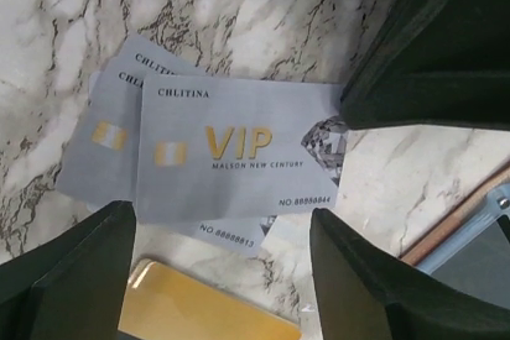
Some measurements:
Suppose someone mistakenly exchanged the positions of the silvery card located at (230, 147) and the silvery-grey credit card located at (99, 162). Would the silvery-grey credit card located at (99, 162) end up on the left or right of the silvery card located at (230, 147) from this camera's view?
right

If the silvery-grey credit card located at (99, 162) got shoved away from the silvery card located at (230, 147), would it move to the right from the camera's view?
no

